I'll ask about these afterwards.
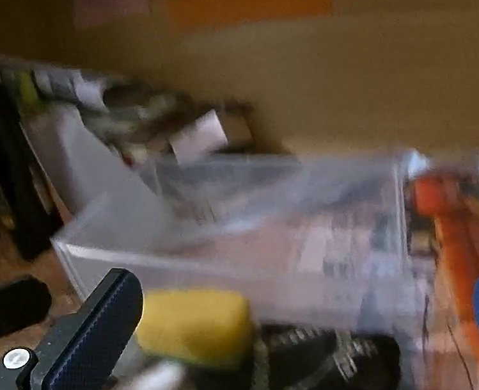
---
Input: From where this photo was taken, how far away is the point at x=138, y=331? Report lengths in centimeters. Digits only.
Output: 21.4
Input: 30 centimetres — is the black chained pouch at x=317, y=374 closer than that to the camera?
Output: yes
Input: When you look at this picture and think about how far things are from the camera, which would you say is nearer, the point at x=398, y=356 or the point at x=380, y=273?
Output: point at x=398, y=356
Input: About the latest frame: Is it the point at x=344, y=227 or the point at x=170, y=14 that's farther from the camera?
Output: point at x=170, y=14
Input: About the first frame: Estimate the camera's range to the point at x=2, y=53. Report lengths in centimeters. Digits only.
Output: 48.4
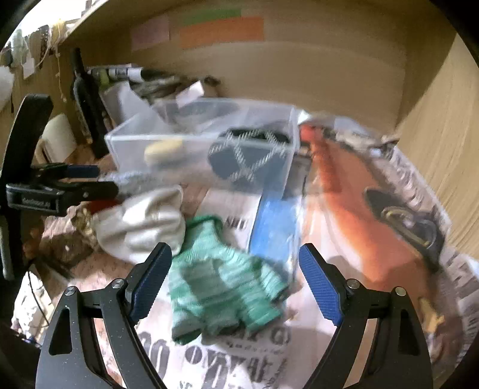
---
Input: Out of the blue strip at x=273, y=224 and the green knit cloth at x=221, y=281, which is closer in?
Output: green knit cloth
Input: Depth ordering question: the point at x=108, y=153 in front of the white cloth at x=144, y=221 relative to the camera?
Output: no
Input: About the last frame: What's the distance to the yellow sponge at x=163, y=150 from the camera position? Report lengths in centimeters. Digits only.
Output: 20.1
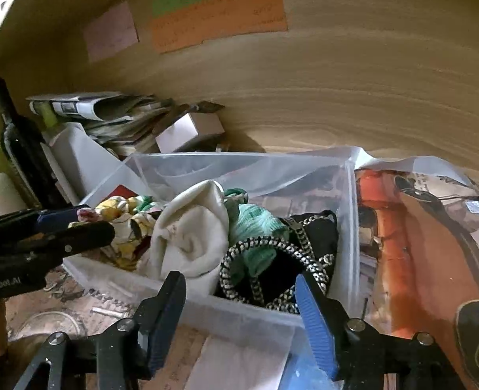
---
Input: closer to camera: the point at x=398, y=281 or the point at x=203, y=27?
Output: point at x=398, y=281
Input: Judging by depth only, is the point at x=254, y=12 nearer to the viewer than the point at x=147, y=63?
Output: yes
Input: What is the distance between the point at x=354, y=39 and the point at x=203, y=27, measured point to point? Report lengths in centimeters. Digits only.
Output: 19.1
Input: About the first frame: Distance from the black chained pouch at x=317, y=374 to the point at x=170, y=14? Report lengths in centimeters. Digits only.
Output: 43.9
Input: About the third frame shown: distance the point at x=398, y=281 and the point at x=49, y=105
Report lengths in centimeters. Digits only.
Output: 50.2
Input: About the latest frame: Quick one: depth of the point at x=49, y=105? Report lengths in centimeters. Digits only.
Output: 28.0
